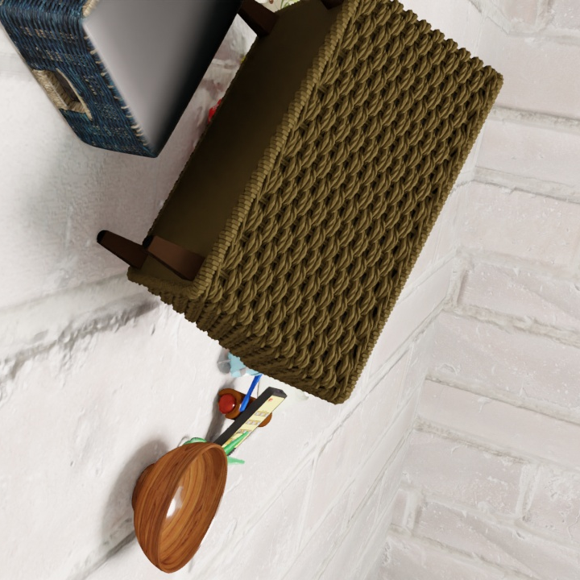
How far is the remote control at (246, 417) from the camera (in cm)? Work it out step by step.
Edges: (281, 390), (223, 450)
Real size across the view ≈ 11.2 cm
Size in pixels = √((281 − 223)² + (450 − 390)²) = 83 px
Focal length ≈ 740 px
Depth = focal length × real size / size in pixels = 740 × 11.2 / 83 = 99.9 cm
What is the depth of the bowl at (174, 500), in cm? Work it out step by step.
Edges: (214, 442), (156, 567)
Real size across the view ≈ 15.5 cm
Size in pixels = √((214 − 156)² + (567 − 442)²) = 138 px
Depth = focal length × real size / size in pixels = 740 × 15.5 / 138 = 83.1 cm
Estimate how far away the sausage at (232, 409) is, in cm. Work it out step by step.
Edges: (215, 398), (270, 420)
Real size across the view ≈ 8.3 cm
Size in pixels = √((270 − 215)² + (420 − 398)²) = 59 px
Depth = focal length × real size / size in pixels = 740 × 8.3 / 59 = 104.1 cm
